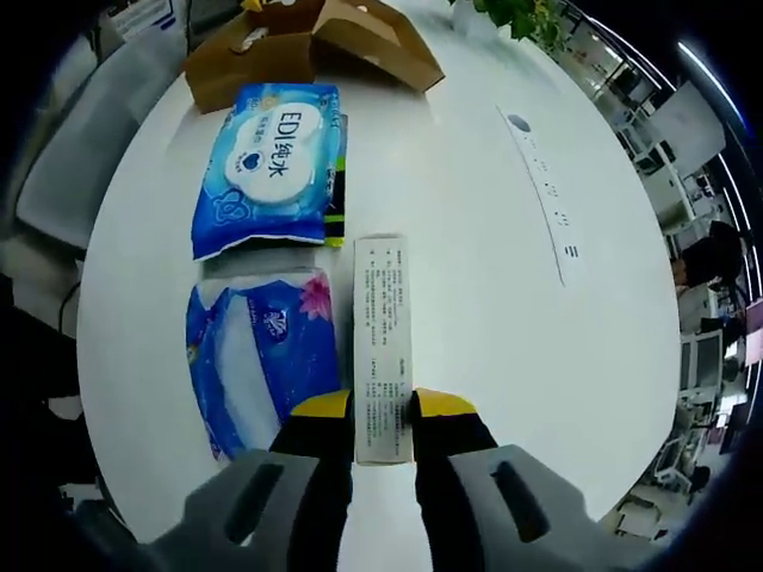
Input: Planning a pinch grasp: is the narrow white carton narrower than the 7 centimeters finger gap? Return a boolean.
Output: true
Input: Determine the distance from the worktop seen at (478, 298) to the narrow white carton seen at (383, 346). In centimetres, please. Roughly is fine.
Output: 11 centimeters
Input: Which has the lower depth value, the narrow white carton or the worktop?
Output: the narrow white carton
